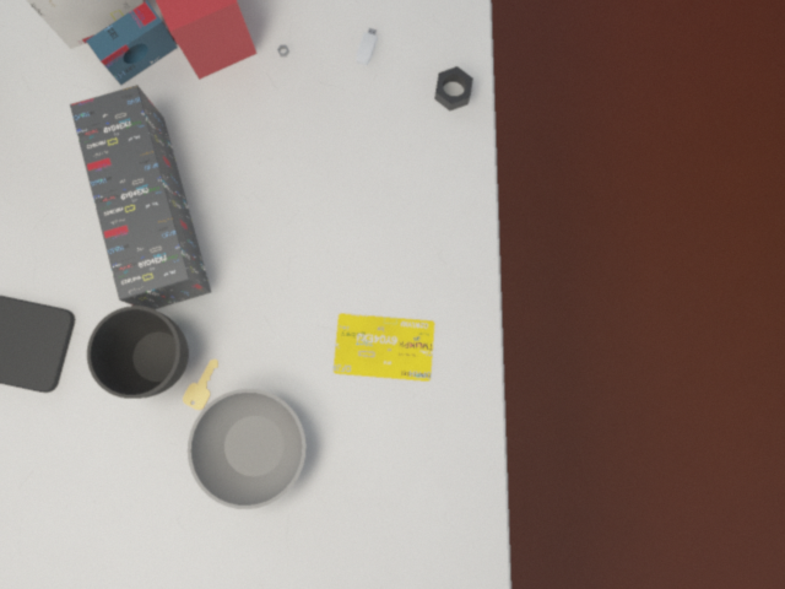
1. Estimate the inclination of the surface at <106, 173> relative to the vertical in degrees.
90 deg
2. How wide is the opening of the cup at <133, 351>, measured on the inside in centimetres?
6.8 centimetres
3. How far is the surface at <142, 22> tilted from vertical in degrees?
90 deg
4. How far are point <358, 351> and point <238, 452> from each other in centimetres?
13.4 centimetres
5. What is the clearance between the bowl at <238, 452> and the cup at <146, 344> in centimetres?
3.2 centimetres
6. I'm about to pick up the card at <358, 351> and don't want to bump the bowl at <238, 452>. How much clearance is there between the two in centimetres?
5.2 centimetres
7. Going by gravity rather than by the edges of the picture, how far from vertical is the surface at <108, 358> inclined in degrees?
9 deg
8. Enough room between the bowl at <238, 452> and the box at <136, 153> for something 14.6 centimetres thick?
No
